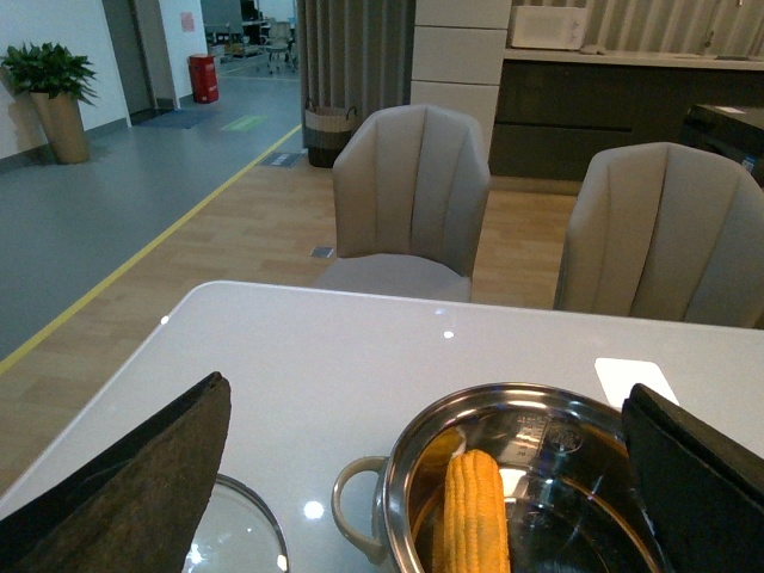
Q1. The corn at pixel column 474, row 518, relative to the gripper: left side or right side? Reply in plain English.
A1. With the gripper as reference, the corn at pixel column 474, row 518 sits to the right.

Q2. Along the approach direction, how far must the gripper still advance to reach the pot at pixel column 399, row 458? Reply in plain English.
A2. In the gripper's forward direction, the gap from the tips to the pot at pixel column 399, row 458 measures 0.165 metres.

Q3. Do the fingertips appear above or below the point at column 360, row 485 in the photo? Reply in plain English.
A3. In the photo, the fingertips are above the point at column 360, row 485.

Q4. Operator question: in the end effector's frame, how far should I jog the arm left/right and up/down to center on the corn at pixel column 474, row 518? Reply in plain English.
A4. The sideways and vertical offset from the gripper's axis to the corn at pixel column 474, row 518 is 0.058 metres right and 0.240 metres down.

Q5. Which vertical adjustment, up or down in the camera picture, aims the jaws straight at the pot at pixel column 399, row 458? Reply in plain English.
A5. For the jaws to point directly at the pot at pixel column 399, row 458, the camera frame direction is down.

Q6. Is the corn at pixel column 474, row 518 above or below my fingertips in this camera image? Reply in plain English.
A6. The corn at pixel column 474, row 518 appears below the fingertips in the camera image.

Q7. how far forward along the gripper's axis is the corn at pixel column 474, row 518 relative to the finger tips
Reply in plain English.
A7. Measured along the approach axis, the fingertips are short of the corn at pixel column 474, row 518 by 0.137 metres.

